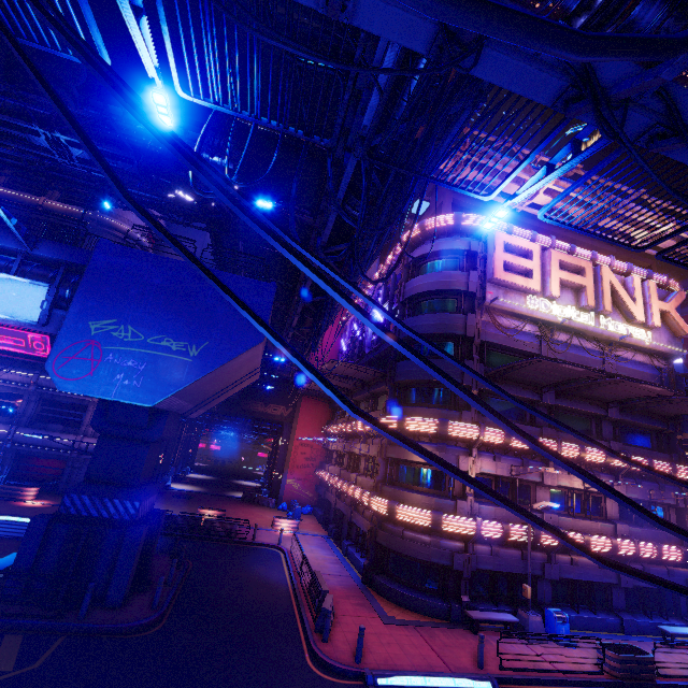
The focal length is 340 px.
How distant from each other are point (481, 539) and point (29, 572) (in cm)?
1928

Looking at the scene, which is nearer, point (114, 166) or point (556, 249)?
point (114, 166)

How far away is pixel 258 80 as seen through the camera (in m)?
5.74

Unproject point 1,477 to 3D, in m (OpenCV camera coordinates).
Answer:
(-27.34, 10.69, 27.47)

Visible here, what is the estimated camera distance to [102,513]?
14.1 meters

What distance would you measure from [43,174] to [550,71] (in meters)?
36.1

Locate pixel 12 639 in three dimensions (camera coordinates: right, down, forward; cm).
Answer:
(-1029, 915, 1067)

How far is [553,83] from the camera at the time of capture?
4742 mm

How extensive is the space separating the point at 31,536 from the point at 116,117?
5479 cm

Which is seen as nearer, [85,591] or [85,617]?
[85,617]

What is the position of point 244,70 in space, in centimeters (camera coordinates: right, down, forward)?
(-351, -966, 1215)

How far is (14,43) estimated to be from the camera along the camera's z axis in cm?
118

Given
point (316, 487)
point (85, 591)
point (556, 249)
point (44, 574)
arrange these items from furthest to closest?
point (316, 487) > point (556, 249) > point (85, 591) > point (44, 574)

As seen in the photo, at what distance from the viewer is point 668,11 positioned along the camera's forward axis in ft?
10.6

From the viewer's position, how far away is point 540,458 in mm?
20250

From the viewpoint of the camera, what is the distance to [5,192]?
1372 inches

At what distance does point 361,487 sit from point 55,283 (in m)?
20.5

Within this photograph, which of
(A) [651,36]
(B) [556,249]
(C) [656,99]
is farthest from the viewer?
(B) [556,249]

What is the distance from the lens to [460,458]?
61.2 feet

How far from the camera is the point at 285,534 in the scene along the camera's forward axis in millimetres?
27281

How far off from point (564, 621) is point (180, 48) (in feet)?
283

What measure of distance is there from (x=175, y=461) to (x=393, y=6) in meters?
53.5
